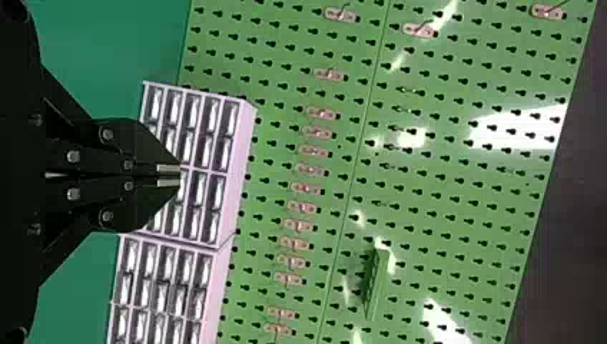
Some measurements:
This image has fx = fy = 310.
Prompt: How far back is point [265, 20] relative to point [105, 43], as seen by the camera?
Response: 25.1 centimetres

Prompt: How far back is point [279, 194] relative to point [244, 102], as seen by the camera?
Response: 15.4 centimetres

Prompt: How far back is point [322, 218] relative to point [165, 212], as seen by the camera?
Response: 14.2 centimetres

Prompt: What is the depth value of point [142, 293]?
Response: 68.3 centimetres

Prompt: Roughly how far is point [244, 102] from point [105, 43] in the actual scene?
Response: 26.4 centimetres

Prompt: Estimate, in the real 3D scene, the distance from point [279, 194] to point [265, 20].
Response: 44.5 centimetres

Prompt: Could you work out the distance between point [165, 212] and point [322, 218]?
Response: 38.3 centimetres

